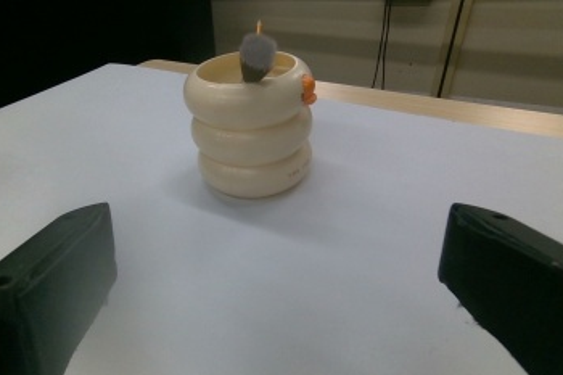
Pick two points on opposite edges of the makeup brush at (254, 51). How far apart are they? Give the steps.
Physical size ≈ 2.3 cm
Endpoints: (240, 51), (275, 51)
Apparent size = 275 − 240 = 35 px
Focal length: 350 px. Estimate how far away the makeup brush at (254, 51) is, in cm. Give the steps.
Distance = focal length × physical size ÷ apparent size = 350 × 2.3 ÷ 35 = 23.0 cm
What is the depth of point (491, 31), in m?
1.20
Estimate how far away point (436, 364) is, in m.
0.18
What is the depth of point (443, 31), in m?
1.26
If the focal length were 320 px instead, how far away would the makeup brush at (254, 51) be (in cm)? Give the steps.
Distance = focal length × physical size ÷ apparent size = 320 × 2.3 ÷ 35 = 21.0 cm
